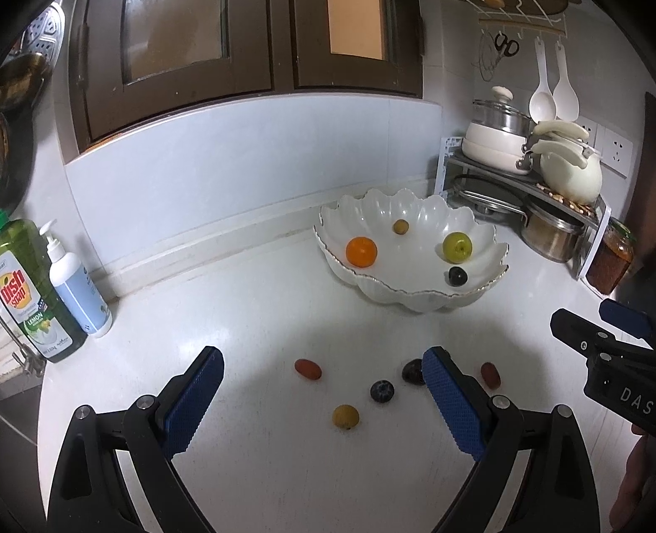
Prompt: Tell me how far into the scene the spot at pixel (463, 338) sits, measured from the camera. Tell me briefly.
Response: The spot at pixel (463, 338) is at a depth of 0.27 metres.

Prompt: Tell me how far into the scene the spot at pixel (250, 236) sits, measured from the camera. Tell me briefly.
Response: The spot at pixel (250, 236) is at a depth of 0.43 metres.

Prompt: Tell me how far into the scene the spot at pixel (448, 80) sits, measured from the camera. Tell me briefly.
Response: The spot at pixel (448, 80) is at a depth of 0.47 metres.

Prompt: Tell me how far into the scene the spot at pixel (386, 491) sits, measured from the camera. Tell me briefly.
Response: The spot at pixel (386, 491) is at a depth of 0.14 metres.

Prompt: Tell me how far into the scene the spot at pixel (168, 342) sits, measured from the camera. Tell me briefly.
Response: The spot at pixel (168, 342) is at a depth of 0.27 metres.

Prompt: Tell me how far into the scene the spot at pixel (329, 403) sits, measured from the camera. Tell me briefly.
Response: The spot at pixel (329, 403) is at a depth of 0.22 metres.

